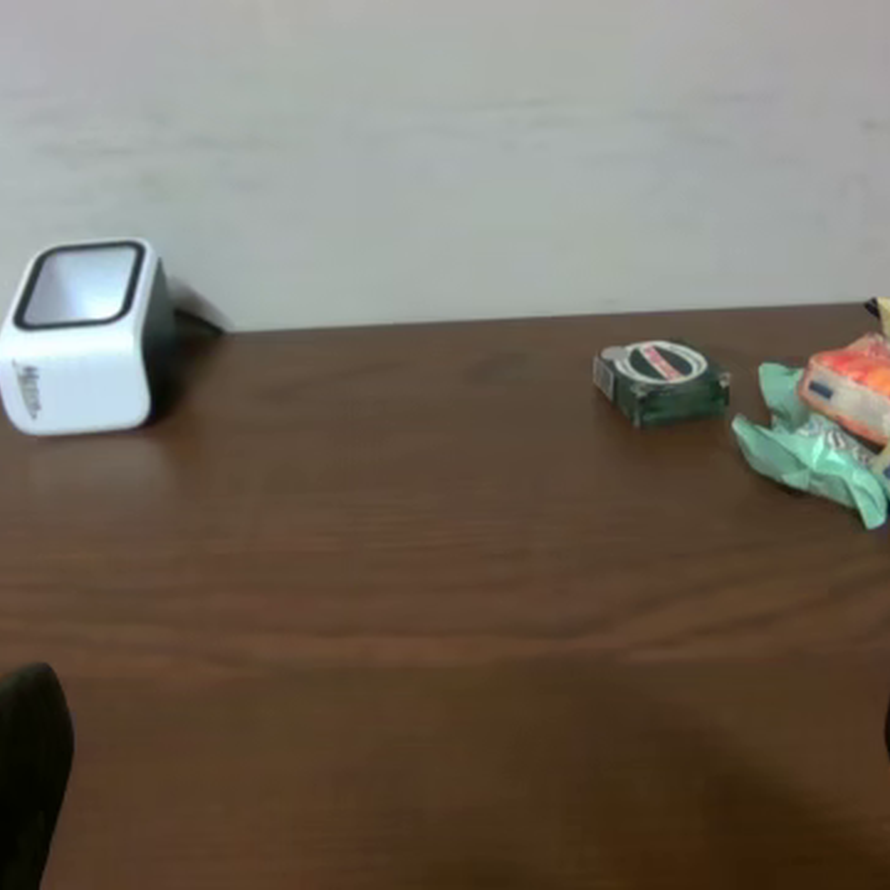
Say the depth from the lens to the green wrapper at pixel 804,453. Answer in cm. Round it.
Around 41 cm.

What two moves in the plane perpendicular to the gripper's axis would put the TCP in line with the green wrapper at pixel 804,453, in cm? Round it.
Shift 17 cm right and 10 cm down.

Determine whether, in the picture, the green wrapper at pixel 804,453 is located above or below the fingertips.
The green wrapper at pixel 804,453 appears above the fingertips in the picture.

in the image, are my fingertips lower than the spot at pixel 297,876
No.

